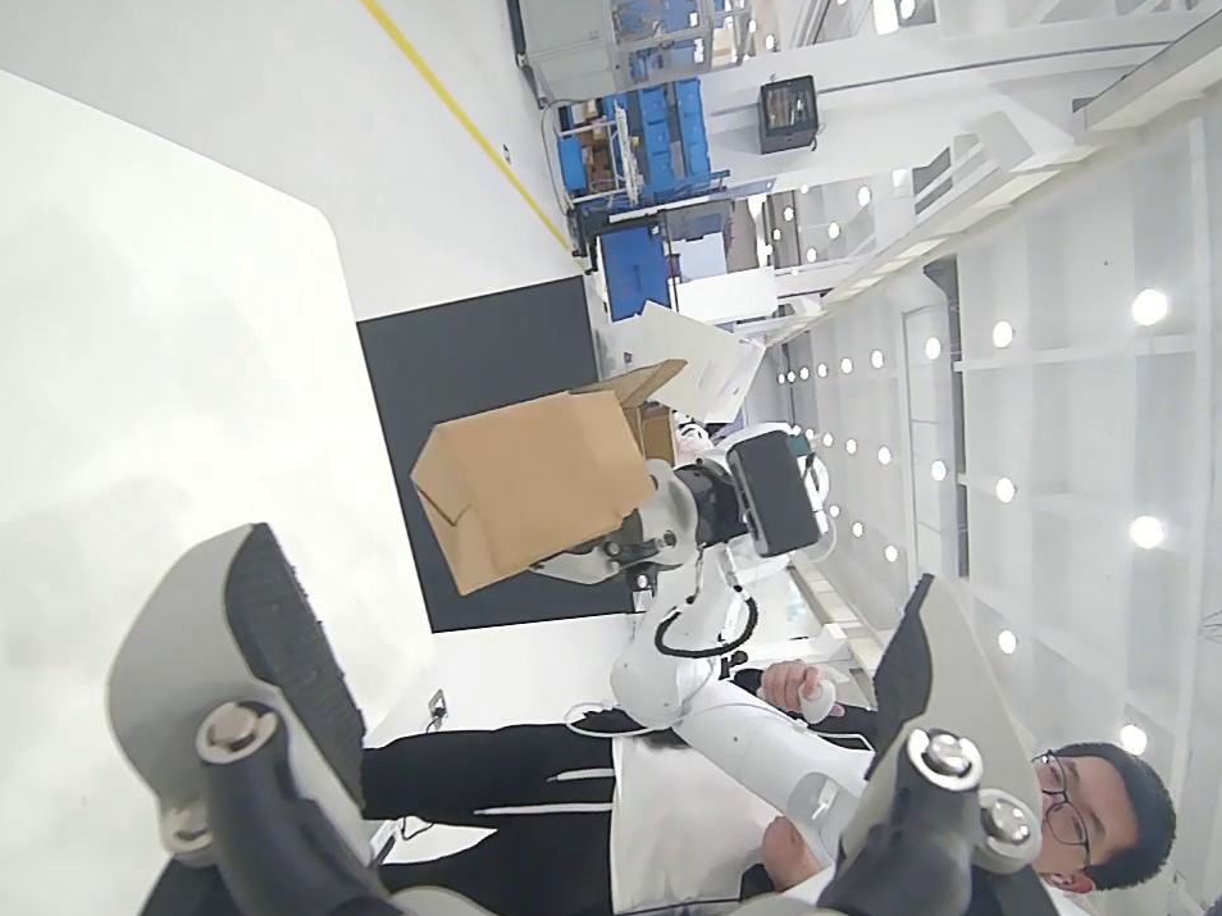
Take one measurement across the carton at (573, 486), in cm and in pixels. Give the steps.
True size ≈ 8.3 cm
Endpoints: (537, 399), (595, 537)
Size in pixels = √((595 − 537)² + (537 − 399)²) = 150 px
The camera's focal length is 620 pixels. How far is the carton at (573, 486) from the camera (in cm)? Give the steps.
Distance from the camera = focal length × true size / size in pixels = 620 × 8.3 / 150 = 34.3 cm
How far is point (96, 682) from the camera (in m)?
0.387
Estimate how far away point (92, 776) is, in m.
0.374
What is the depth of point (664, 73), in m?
5.390
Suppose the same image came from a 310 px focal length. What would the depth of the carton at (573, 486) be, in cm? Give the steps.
Distance from the camera = focal length × true size / size in pixels = 310 × 8.3 / 150 = 17.2 cm
